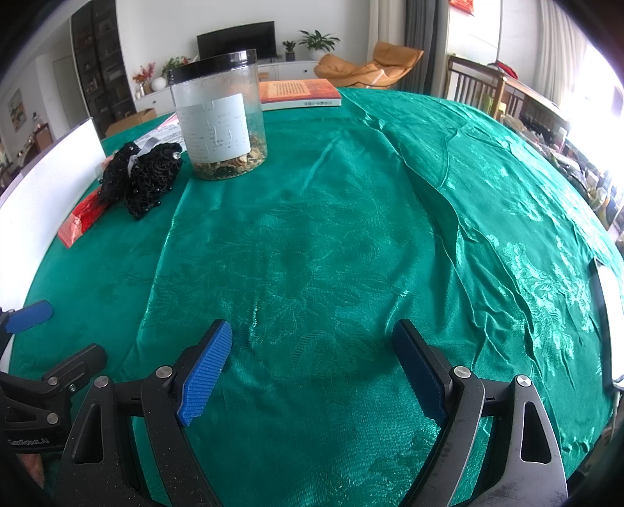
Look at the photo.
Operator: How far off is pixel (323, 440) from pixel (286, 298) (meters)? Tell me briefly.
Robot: Going straight from pixel (286, 298) to pixel (323, 440) covers 0.082 m.
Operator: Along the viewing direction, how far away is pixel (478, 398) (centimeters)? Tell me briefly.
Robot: The z-distance from the camera to pixel (478, 398) is 5.1 cm.
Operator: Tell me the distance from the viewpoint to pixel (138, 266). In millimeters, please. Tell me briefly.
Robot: Pixel (138, 266) is at a depth of 159 mm.
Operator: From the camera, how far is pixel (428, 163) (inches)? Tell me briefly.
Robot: From where the picture was taken, pixel (428, 163) is about 9.3 in away.
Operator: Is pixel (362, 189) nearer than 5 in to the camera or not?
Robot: No
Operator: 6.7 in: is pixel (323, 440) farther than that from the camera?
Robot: No
